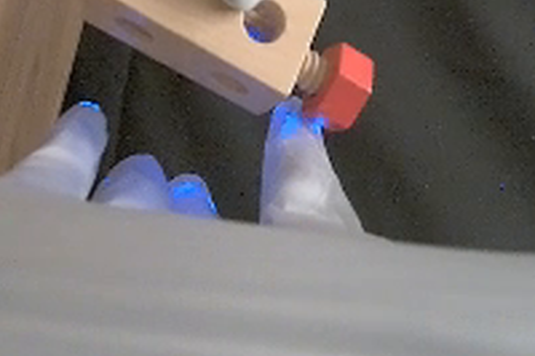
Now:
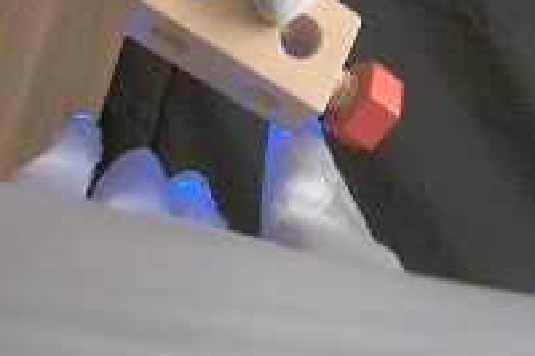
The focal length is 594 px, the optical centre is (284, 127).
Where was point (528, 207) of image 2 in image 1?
[489, 149]
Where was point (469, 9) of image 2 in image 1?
out of view
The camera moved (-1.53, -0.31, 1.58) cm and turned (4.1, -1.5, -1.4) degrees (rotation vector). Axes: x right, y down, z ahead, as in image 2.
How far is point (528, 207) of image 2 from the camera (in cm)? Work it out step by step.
Same point in image 1: (489, 149)
Lens distortion: small, but non-square pixels can throw off triangulation
Depth by eye ~ 59.1 cm
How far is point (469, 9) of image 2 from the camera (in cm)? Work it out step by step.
Same point in image 1: out of view, so can't triangulate
Depth by eye ~ 61.0 cm
